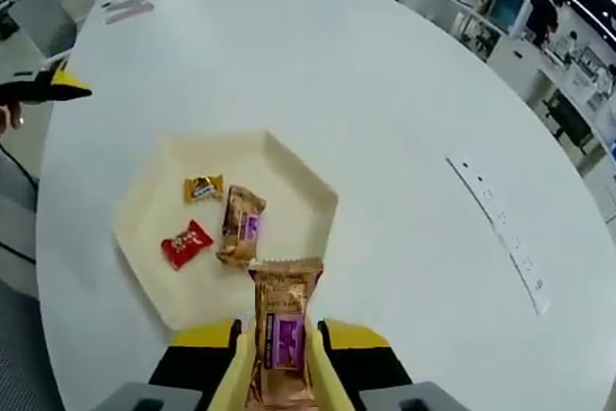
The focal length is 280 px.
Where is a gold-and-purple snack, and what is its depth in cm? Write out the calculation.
Pixel: (243, 207)
Endpoints: (224, 223), (258, 230)
Size in pixels = sqrt((258 - 224)**2 + (230 - 223)**2) = 35 px
Real size ~ 3.1 cm
Depth = focal length * real size / size in pixels = 280 * 3.1 / 35 = 24.8 cm
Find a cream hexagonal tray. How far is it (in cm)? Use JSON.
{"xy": [203, 292], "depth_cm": 23.5}
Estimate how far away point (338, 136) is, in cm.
36.3
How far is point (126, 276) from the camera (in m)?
0.234
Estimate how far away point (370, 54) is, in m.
0.521
